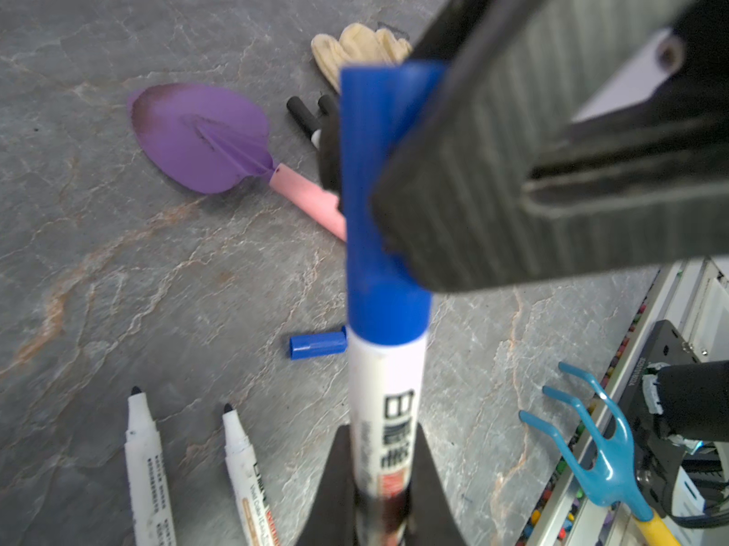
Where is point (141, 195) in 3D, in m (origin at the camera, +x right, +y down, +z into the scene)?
(-0.140, -0.045, 0.196)

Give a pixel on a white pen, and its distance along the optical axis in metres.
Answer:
[385,401], 0.053 metres

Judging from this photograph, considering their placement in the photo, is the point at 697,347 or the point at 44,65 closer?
the point at 44,65

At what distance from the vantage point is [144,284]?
18.0 cm

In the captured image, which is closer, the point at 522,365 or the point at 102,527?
the point at 102,527

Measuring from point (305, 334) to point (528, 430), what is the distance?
18.7 cm

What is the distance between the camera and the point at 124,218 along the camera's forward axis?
18.8 centimetres

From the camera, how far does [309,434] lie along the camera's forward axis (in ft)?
0.606

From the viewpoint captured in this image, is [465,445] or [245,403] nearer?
[245,403]

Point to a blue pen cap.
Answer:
(363, 190)

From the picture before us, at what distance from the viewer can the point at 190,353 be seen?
0.177 metres

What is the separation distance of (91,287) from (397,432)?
19.2 cm

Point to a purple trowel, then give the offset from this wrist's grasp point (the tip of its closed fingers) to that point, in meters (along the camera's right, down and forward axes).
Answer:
(203, 137), offset (-0.104, -0.130, 0.103)

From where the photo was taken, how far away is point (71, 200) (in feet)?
0.595

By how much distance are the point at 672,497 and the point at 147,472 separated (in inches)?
15.40

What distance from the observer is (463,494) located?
20.5 centimetres

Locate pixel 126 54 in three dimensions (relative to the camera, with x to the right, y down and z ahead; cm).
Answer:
(-17.1, -14.8, 22.5)

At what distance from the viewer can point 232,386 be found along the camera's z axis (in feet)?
0.588

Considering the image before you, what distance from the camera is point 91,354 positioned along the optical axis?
0.162 metres

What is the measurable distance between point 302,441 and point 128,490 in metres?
0.083
